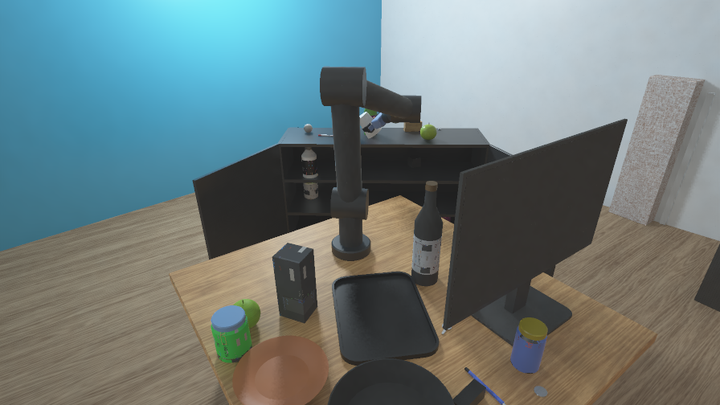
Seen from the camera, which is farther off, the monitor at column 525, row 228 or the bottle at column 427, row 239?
The bottle
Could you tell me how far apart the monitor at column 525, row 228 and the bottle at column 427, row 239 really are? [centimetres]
27 centimeters
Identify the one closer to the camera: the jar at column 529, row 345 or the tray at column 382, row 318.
The jar
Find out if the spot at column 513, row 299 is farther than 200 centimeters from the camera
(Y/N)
N
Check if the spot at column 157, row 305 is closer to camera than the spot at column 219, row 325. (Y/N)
N
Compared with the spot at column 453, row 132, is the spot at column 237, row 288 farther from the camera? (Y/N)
N
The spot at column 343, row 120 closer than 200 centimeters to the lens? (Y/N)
Y
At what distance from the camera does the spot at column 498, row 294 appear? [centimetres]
92 centimeters
